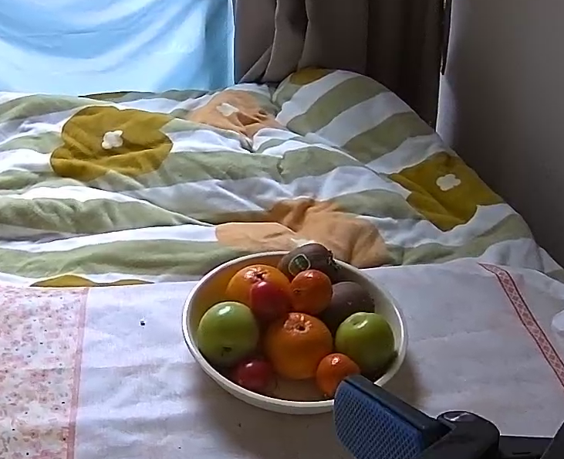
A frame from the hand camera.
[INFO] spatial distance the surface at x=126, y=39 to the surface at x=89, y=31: 0.11 metres
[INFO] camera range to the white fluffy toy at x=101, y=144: no white fluffy toy in view
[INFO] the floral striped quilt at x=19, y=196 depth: 0.97 metres
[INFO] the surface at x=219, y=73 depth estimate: 1.70 metres
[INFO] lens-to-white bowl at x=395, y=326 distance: 0.51 metres
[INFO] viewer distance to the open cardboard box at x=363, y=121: not in view
